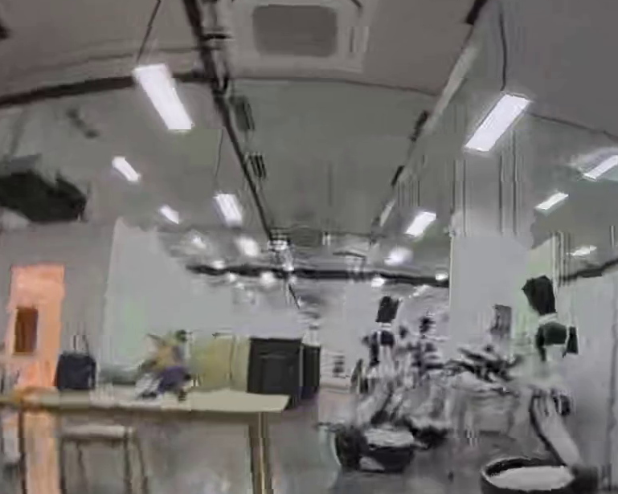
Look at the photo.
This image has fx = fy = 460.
### Need to know the nearer one: the surface at (591, 475) or the surface at (611, 401).
surface at (591, 475)

### What's nearer the camera in this picture, the surface at (166, 94) or the surface at (14, 409)?
surface at (14, 409)

### closer one? the surface at (309, 474) / the surface at (367, 184)
surface at (309, 474)

### Give me the depth of the surface at (415, 17). Answer in metres. Roughly is fine. Number only.
5.3

### Say how far the surface at (14, 409) is from the surface at (611, 401). Answer in metres. Roughly is fine. Number only.
4.0

